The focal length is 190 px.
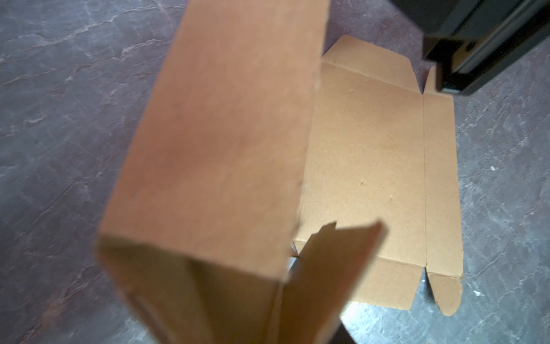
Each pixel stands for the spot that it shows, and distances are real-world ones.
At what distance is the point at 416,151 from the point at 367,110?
70 mm

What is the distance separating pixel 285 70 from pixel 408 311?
0.769 feet

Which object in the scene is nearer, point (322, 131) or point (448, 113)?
point (322, 131)

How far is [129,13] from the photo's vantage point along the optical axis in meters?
0.200

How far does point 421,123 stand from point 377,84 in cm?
6.8

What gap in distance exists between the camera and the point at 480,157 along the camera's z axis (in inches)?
9.34

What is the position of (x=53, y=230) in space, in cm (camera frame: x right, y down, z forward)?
(-16.9, 4.3, 14.8)

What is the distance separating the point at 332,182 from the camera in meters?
0.193

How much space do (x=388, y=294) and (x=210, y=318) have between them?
0.184 meters

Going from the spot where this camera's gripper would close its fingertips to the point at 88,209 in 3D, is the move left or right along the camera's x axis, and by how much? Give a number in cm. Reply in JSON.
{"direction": "left", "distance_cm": 14.7}

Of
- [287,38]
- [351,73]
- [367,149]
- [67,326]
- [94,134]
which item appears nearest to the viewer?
[287,38]

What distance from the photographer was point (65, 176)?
15.8 centimetres

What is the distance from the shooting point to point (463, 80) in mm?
86

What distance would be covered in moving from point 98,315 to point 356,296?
0.673ft

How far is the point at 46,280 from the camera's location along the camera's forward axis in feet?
0.463

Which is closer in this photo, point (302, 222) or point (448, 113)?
point (302, 222)

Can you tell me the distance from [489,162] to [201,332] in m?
0.345

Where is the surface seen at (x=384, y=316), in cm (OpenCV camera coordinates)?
(10.1, 12.4, 17.6)

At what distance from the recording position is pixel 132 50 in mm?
192

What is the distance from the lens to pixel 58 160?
0.159 m

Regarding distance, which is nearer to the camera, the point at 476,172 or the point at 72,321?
the point at 72,321

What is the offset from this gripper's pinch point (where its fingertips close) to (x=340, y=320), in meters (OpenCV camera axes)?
(0.058, 0.068, 0.070)

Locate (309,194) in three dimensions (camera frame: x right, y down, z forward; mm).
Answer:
(35, 21, 187)

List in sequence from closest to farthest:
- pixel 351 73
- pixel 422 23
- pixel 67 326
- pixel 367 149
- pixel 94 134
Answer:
pixel 422 23 → pixel 67 326 → pixel 94 134 → pixel 367 149 → pixel 351 73

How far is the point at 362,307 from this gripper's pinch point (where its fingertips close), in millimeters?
131

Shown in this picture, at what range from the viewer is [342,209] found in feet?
0.617

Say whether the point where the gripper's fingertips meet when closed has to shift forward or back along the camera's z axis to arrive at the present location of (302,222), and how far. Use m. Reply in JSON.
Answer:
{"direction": "forward", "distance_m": 0.086}
